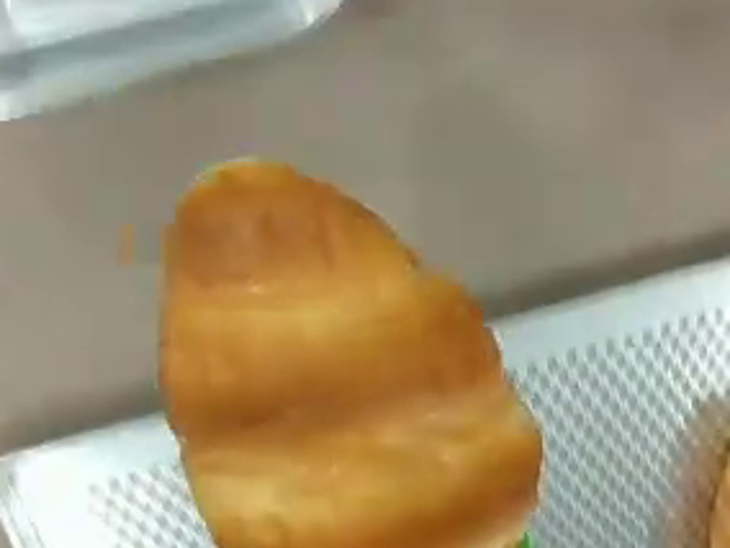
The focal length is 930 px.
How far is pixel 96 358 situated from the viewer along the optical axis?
0.312 m

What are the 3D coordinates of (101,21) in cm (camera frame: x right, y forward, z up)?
(-7.9, 26.5, 7.6)

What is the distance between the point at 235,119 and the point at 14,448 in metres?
0.143

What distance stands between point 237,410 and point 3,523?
0.811ft

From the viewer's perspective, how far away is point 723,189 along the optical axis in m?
0.336

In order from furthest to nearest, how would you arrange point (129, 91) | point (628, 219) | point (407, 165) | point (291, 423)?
point (628, 219) → point (407, 165) → point (129, 91) → point (291, 423)

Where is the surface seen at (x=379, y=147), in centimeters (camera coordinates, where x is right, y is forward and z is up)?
(0.5, 30.6, 4.2)

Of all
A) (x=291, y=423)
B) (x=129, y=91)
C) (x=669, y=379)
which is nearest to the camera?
(x=291, y=423)

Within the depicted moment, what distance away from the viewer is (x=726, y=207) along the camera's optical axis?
0.339 metres

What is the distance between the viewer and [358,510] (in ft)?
0.346

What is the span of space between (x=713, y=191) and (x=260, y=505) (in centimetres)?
27.7

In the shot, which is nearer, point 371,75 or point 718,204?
point 371,75

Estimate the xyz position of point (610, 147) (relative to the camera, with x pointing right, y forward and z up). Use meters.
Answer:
(0.087, 0.322, 0.045)

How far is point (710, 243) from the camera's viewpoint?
1.124 ft

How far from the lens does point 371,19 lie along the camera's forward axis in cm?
29.1

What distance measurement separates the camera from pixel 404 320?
10.8cm

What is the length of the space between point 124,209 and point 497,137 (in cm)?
12.7

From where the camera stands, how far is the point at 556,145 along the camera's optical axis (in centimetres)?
31.7

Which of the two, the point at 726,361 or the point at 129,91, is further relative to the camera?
the point at 726,361

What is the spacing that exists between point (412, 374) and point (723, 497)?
0.310 metres

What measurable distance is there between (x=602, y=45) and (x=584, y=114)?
0.99 inches

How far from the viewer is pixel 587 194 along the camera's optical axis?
12.82 inches

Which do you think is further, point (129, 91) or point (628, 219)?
point (628, 219)
